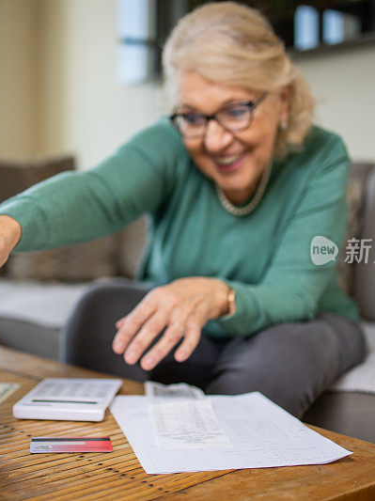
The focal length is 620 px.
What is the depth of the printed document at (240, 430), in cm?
60.7
